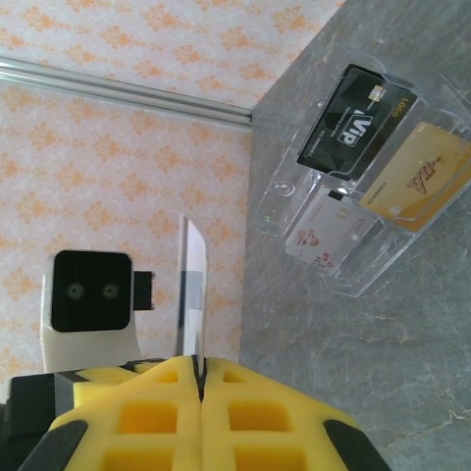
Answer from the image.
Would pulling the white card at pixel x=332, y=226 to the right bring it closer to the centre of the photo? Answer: No
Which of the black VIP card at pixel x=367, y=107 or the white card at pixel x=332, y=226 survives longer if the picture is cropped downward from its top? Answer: The white card
